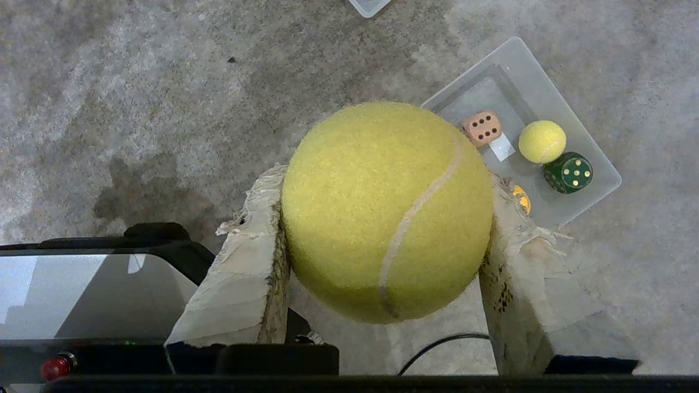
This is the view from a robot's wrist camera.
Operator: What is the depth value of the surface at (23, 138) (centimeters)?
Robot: 62.0
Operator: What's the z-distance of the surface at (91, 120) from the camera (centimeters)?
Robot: 61.3
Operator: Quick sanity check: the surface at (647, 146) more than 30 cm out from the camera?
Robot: Yes
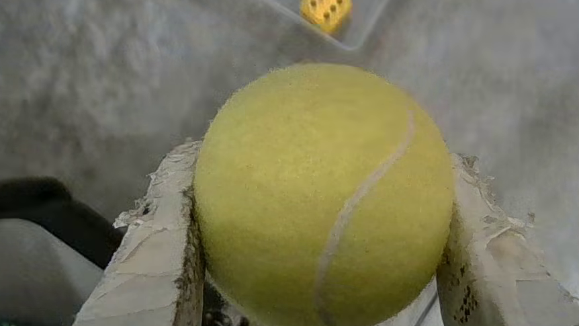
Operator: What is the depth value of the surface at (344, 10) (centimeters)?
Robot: 52.9
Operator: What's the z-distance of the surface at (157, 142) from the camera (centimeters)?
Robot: 59.1
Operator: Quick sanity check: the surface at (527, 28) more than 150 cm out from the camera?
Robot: No
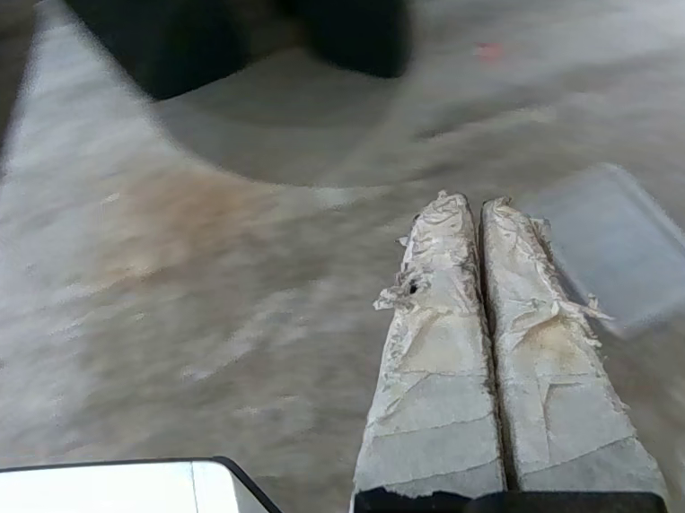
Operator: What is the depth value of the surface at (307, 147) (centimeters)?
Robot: 111.0
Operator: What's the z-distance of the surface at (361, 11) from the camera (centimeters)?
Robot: 106.5
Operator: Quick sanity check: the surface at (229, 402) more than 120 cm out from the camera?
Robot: No
